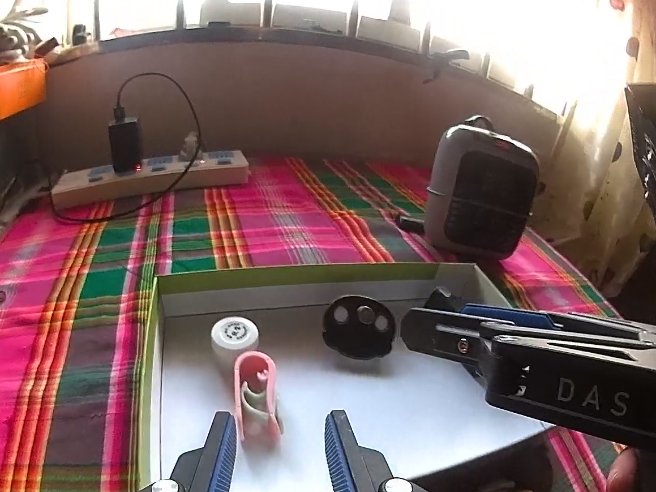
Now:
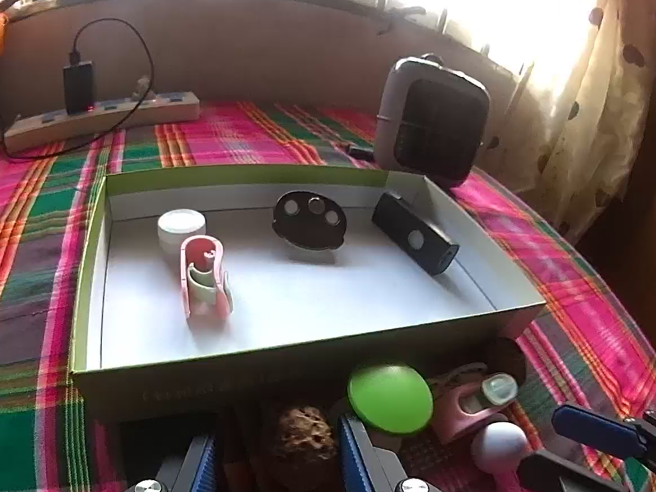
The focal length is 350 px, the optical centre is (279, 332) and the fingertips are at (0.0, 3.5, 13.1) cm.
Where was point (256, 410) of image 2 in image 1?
out of view
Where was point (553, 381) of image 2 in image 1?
[580, 479]
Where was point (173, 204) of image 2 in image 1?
[225, 305]
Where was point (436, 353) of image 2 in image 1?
[470, 471]
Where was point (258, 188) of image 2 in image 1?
[309, 287]
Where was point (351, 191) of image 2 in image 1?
[402, 286]
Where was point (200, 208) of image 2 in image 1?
[251, 308]
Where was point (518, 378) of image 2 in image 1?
[543, 490]
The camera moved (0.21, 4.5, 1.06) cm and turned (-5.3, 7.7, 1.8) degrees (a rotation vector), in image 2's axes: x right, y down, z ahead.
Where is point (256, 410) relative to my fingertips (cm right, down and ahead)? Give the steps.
Same point in image 1: out of view, so can't triangulate
Depth by eye ≈ 13.9 cm
Right of the camera = (x - centre x) × depth / focal length = (256 - 279) × 13.9 / 350 = -0.9 cm
Down from the camera = (y - centre y) × depth / focal length = (410 - 332) × 13.9 / 350 = 3.1 cm
From the fingertips = (right, down, depth) - fingertips = (-0.9, 3.1, 13.9) - (0.0, 3.5, 13.1) = (-0.9, -0.4, 0.8) cm
If I closed now, would that point be between the fingertips? maybe
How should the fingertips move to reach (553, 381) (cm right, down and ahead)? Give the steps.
Same point in image 1: (580, 479)
Lens distortion: too large to triangulate
Depth by eye ≈ 17.7 cm
Right of the camera ≈ 18.0 cm
Down from the camera ≈ 3.2 cm
From the fingertips = (right, down, depth) - fingertips = (18.0, 3.2, 17.7) - (0.0, 3.5, 13.1) = (18.0, -0.3, 4.6) cm
If I closed now, would that point be between the fingertips? no
